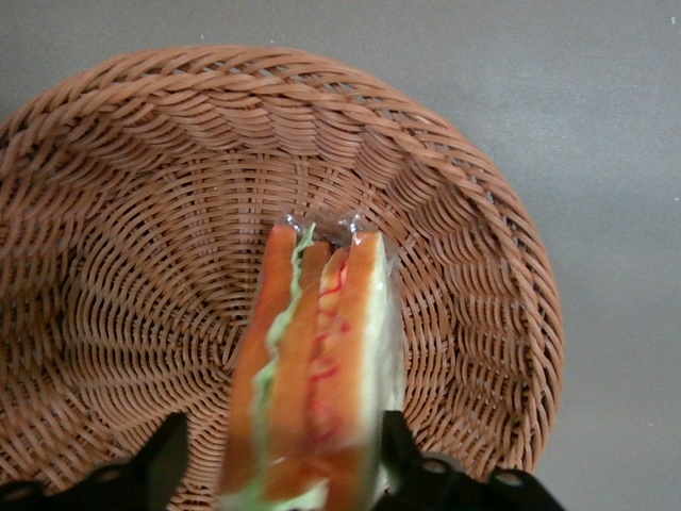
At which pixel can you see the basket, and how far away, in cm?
(448, 192), 17.7 cm

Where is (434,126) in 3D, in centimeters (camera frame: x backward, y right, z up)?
(-15.9, 3.5, 5.2)

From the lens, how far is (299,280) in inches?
6.39

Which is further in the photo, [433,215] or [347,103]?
[433,215]

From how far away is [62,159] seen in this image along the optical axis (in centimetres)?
17.5

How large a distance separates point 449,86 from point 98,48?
0.17 m

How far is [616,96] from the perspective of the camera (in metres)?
0.21

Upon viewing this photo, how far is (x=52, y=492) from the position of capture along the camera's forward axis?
8.26 inches

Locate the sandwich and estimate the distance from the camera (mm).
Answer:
(315, 372), 139 mm

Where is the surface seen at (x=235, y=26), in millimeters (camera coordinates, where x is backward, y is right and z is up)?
(-192, -50, 110)

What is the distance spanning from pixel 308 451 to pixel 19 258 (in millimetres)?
165

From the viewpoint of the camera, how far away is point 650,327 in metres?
0.24

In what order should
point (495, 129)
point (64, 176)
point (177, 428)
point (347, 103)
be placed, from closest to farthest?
point (177, 428)
point (347, 103)
point (64, 176)
point (495, 129)

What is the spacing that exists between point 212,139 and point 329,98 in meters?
0.06

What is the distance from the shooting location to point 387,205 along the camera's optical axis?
0.20 m

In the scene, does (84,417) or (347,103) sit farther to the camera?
(84,417)

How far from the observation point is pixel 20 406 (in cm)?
20.7

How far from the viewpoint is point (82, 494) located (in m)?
0.10
